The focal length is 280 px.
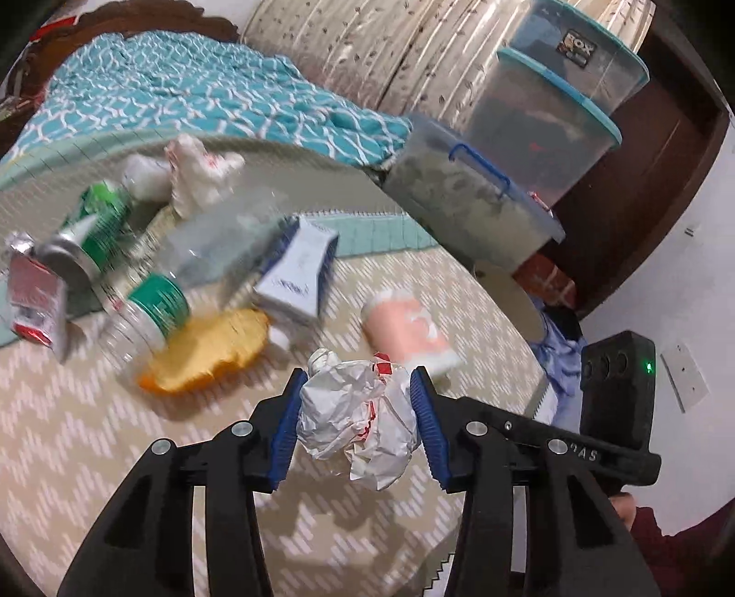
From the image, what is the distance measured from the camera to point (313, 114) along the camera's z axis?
2.475 ft

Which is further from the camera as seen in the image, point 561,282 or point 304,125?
point 561,282

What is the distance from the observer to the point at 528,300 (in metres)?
0.581

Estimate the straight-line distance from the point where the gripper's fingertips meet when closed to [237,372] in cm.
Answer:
9.9

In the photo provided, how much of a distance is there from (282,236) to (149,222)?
0.141 m

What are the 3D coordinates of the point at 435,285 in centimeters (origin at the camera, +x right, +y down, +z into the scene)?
(10.3, -3.4, 38.2)

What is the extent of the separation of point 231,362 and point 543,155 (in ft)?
2.363

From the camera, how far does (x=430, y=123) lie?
0.530 meters

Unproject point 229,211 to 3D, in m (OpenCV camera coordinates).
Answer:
(-0.103, -0.077, 0.194)

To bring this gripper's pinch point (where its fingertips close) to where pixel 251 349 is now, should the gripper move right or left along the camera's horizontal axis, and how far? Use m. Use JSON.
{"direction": "left", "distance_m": 0.068}

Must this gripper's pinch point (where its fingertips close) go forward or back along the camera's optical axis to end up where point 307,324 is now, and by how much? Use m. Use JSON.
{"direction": "forward", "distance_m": 0.054}

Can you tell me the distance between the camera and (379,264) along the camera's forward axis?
1.149 ft

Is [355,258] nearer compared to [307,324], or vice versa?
[307,324]

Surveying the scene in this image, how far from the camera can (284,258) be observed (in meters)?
0.199

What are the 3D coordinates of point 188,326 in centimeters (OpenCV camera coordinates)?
(-11.3, 1.1, 16.0)

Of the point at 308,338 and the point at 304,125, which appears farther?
the point at 304,125

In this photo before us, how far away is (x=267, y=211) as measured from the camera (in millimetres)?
214

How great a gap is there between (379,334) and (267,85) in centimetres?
128.9

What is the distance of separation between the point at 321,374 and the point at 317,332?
122mm

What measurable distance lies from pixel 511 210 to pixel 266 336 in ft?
1.897

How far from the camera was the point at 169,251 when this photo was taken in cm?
14.7

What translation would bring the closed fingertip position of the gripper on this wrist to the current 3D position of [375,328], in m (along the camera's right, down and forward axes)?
(0.012, -0.019, 0.108)

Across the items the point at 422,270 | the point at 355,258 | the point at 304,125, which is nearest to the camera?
the point at 355,258

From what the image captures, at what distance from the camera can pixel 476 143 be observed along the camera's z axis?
1.868ft

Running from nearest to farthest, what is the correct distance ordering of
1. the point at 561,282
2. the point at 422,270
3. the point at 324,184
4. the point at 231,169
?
1. the point at 231,169
2. the point at 422,270
3. the point at 324,184
4. the point at 561,282

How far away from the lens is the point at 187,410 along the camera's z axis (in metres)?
0.144

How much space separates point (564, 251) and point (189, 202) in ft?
4.974
